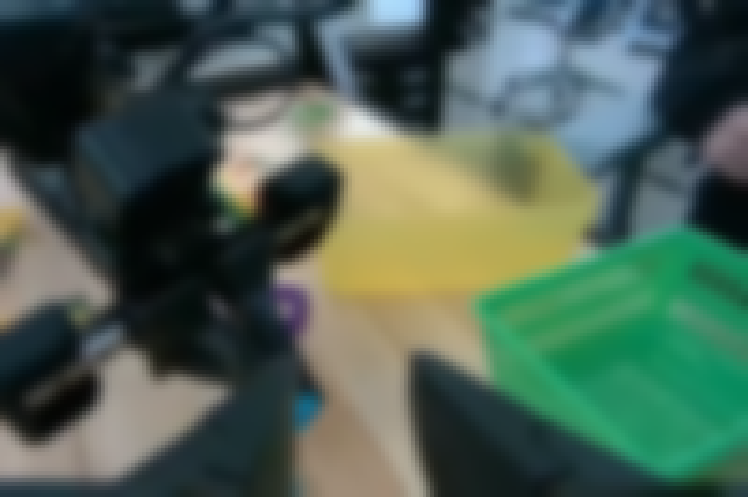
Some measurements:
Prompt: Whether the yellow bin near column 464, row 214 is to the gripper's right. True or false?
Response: True

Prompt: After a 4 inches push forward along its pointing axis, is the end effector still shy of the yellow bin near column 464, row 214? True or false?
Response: True

